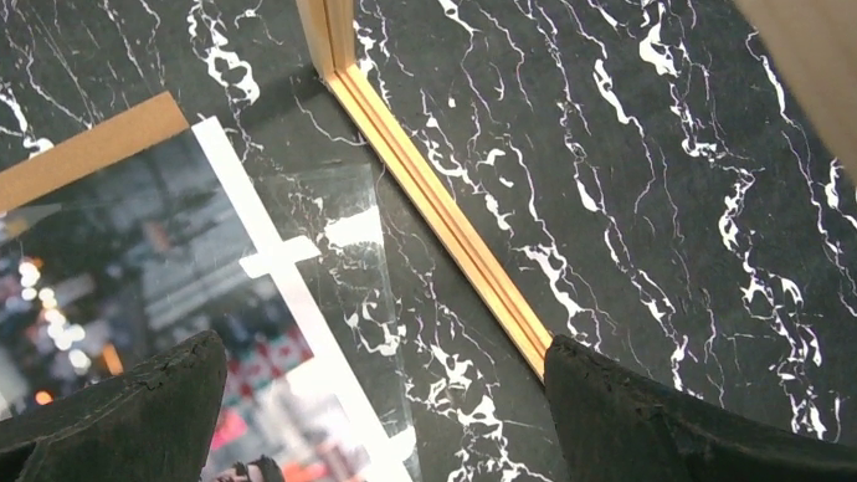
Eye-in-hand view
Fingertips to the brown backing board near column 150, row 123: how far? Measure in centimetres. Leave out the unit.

26.6

